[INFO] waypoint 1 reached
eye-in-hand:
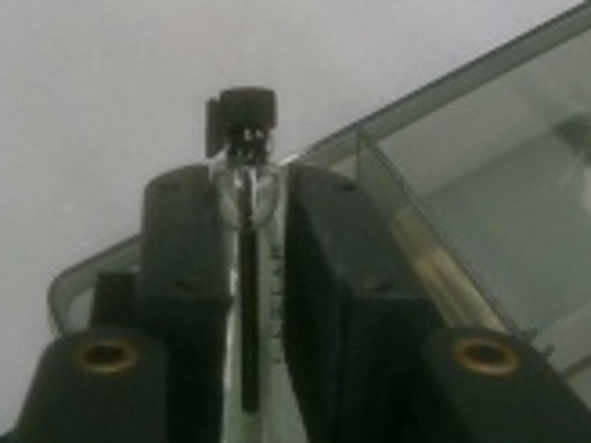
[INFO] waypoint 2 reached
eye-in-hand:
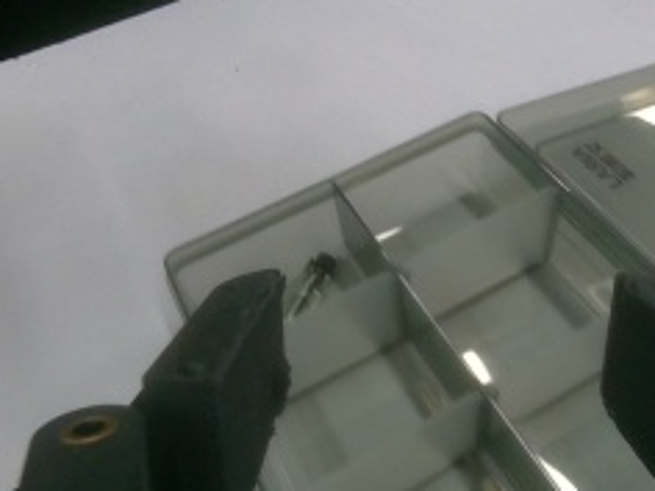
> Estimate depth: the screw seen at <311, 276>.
About 0.240 meters.
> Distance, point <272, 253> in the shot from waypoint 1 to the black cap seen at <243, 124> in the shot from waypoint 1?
About 0.015 meters.
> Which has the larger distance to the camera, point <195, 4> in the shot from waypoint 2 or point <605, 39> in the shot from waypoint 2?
Point <195, 4> in the shot from waypoint 2.
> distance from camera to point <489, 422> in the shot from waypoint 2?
About 0.168 meters.
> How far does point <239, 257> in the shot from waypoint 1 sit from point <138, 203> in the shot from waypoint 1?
About 0.104 meters.
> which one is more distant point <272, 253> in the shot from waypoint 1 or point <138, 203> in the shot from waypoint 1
Point <138, 203> in the shot from waypoint 1.
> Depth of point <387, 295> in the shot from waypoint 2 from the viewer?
About 0.195 meters.
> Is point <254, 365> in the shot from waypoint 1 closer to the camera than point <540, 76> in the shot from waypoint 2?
Yes.
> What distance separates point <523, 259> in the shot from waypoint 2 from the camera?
About 0.220 meters.
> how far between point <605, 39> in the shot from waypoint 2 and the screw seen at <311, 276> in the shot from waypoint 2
About 0.206 meters.
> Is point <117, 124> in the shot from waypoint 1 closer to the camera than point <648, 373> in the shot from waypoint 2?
No.
